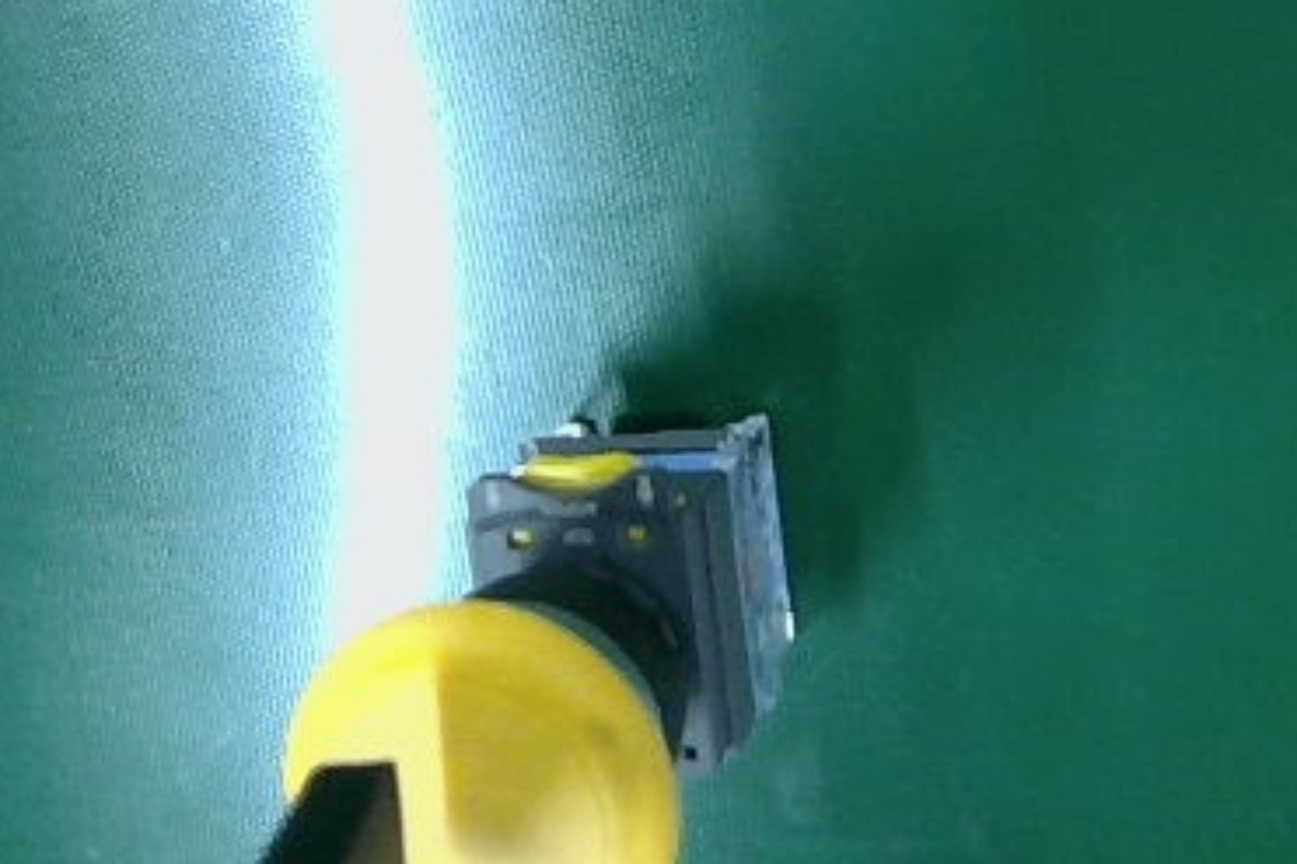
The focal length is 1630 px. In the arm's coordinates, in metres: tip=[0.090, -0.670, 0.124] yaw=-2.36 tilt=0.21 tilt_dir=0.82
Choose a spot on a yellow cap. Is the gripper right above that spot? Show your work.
Yellow cap: pixel (529, 760)
Spot straight below the gripper: (945, 591)
Offset right in the image: about -0.034 m
Offset up in the image: about 0.004 m
Image right, in the arm's axes = (cos(yaw), sin(yaw)) = (cos(-2.36), sin(-2.36)) = (-0.710, -0.704)
Image up, in the arm's axes = (-sin(yaw), cos(yaw)) = (0.704, -0.710)
Move = offset right * image right + offset up * image up = -0.034 * (-0.710, -0.704) + 0.004 * (0.704, -0.710) = (0.027, 0.021) m
Target = tip + move = (0.090, -0.670) + (0.027, 0.021) = (0.117, -0.649) m
Distance to move = sqrt(0.027^2 + 0.021^2) = 0.034 m
Lined up (within 0.02 m)? 0.034 >= 0.02, so no
